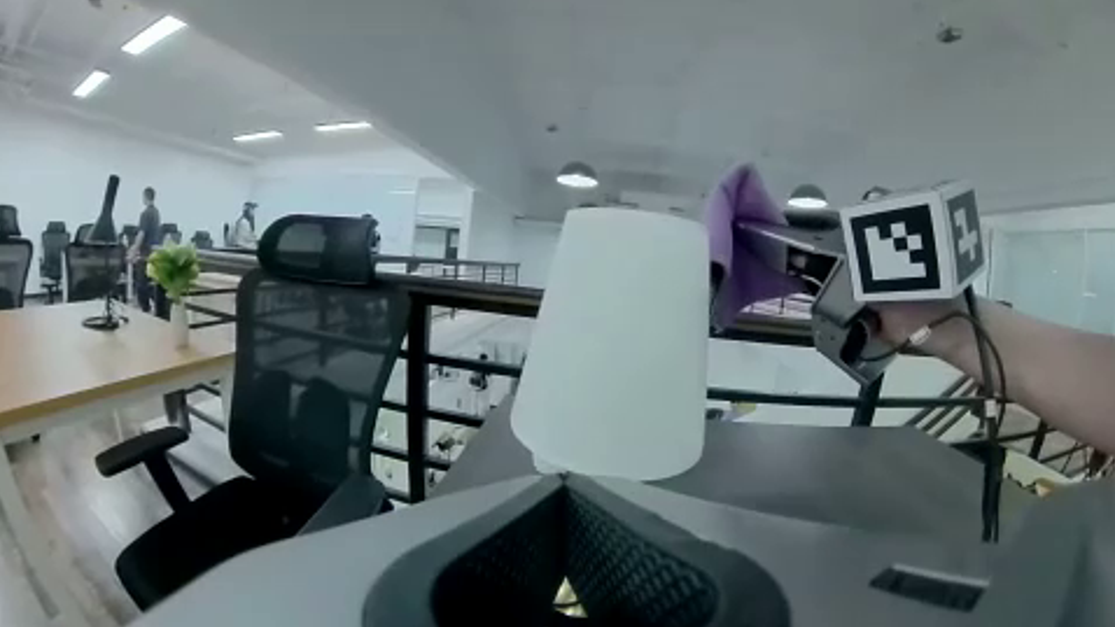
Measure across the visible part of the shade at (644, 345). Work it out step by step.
Actual size ~ 12.6 cm
Edges: (531, 334), (708, 352)
Size in pixels = sqrt((708 - 531)**2 + (352 - 334)**2) = 178 px
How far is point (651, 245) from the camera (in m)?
0.23
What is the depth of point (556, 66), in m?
3.52
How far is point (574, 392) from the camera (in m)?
0.22
